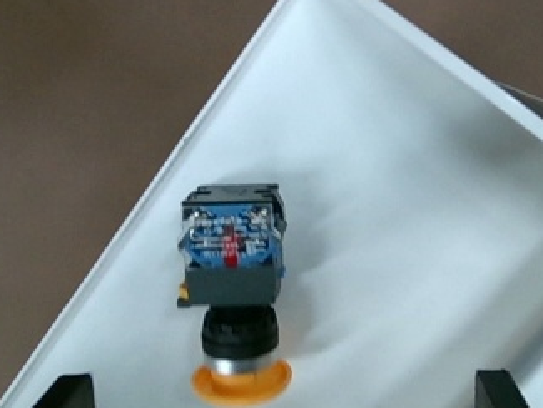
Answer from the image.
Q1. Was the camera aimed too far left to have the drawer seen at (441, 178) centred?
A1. yes

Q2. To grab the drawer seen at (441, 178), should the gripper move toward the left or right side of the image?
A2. right

